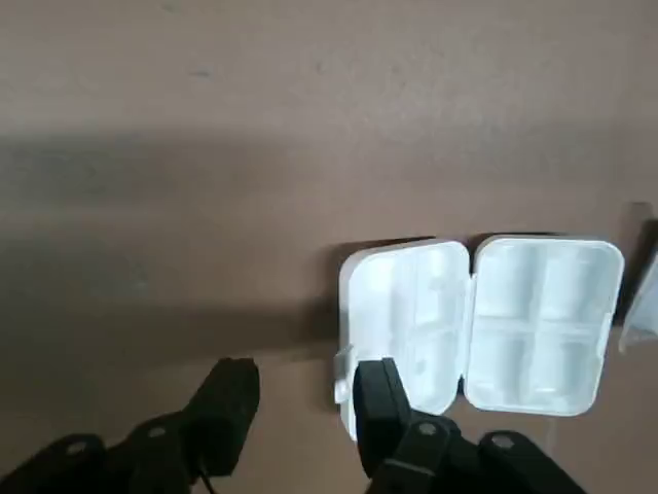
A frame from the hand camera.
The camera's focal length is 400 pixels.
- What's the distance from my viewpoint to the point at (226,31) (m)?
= 0.181
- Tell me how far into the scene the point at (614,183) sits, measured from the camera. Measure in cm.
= 23.4
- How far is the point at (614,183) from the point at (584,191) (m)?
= 0.020
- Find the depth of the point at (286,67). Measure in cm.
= 18.9
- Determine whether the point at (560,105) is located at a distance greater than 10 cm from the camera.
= yes
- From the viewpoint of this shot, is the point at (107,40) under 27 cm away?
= yes
